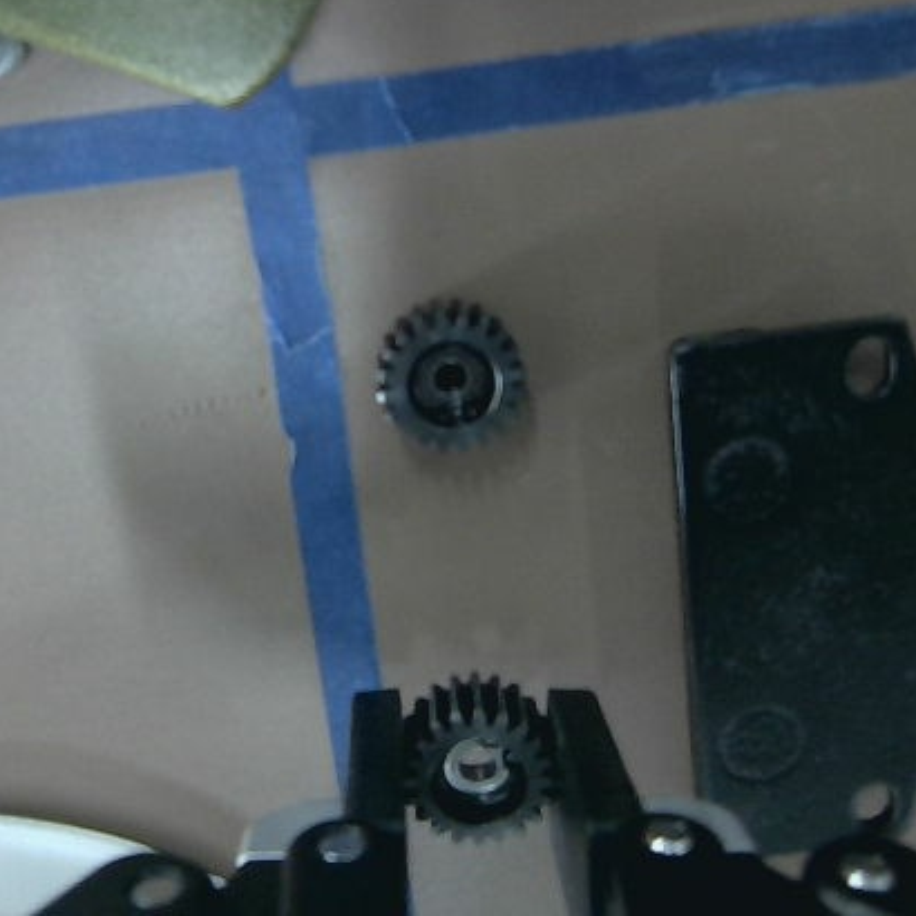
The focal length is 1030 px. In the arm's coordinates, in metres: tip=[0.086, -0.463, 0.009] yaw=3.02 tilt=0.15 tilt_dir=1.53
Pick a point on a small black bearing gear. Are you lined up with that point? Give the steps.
Small black bearing gear: pixel (470, 789)
Going straight down, the gripper lands at: (472, 754)
Offset right in the picture ≈ -0.001 m
Offset up in the picture ≈ 0.004 m
Picture right, in the arm's axes = (cos(yaw), sin(yaw)) = (cos(3.02), sin(3.02)) = (-0.993, 0.121)
Picture up, in the arm's axes = (-sin(yaw), cos(yaw)) = (-0.121, -0.993)
Move = offset right · picture right + offset up · picture up = -0.001 · (-0.993, 0.121) + 0.004 · (-0.121, -0.993) = (0.001, -0.004) m
Target = tip + move = (0.086, -0.463) + (0.001, -0.004) = (0.087, -0.467) m
Distance to move = √(0.001² + (-0.004)²) = 0.004 m
Lined up (within 0.02 m)? 0.004 < 0.02, so yes
